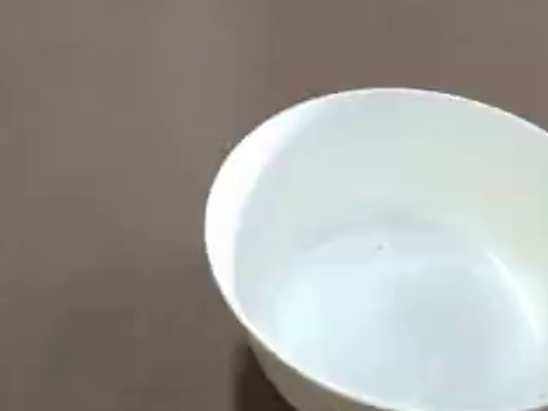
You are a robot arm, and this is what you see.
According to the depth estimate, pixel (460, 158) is 223 millimeters from the camera.
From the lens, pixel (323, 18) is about 339 millimeters away.
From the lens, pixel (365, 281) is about 217 millimeters away.
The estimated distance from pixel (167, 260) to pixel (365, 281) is 65 millimeters.
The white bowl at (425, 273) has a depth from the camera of 220 millimeters.
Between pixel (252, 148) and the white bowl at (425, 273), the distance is 72 millimeters.
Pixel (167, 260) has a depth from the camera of 228 millimeters.
